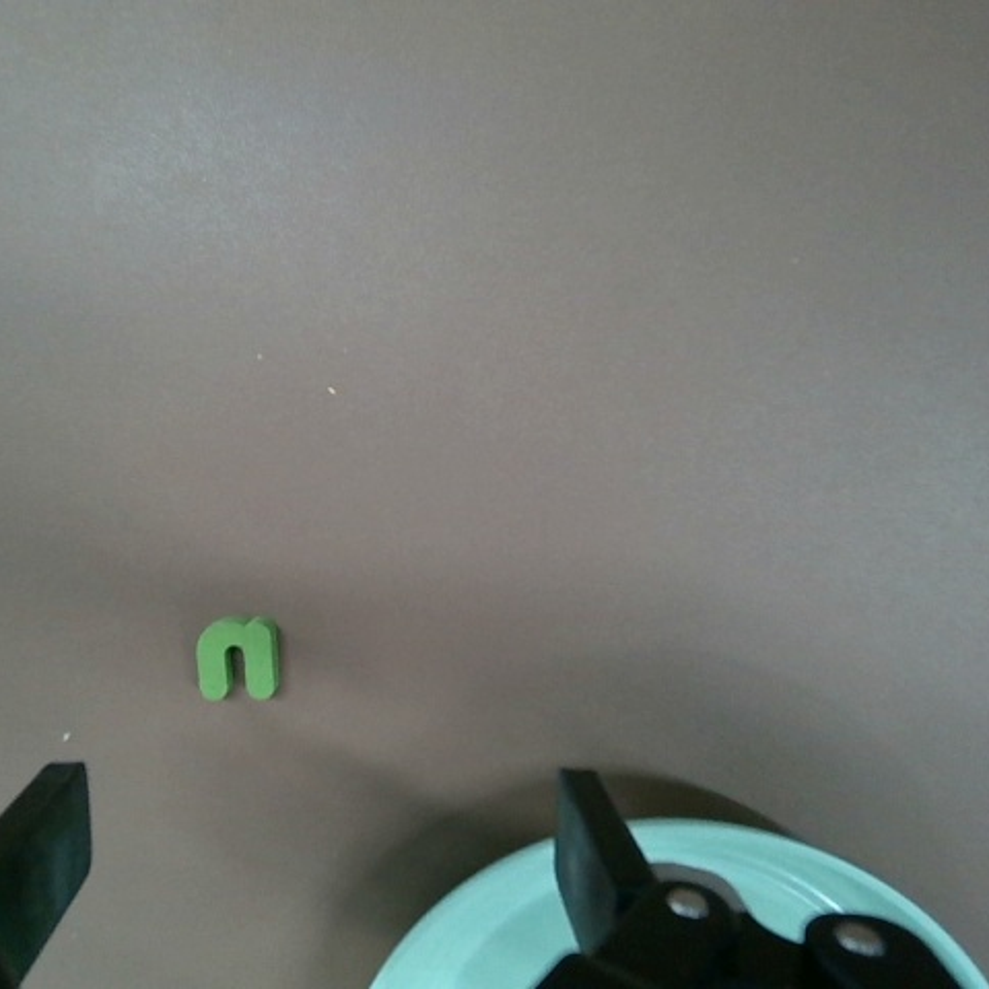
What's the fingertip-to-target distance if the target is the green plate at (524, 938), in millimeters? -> 124
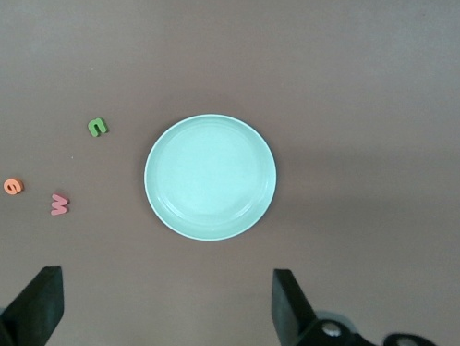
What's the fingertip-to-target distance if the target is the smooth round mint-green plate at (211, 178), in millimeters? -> 397
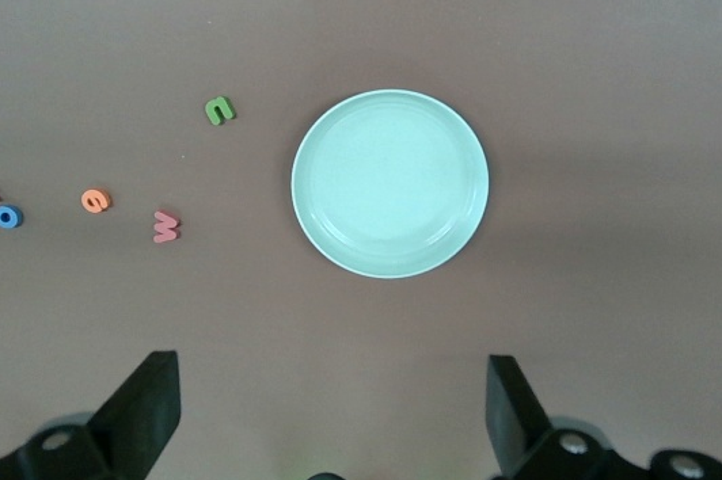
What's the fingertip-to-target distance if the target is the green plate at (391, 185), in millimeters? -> 389
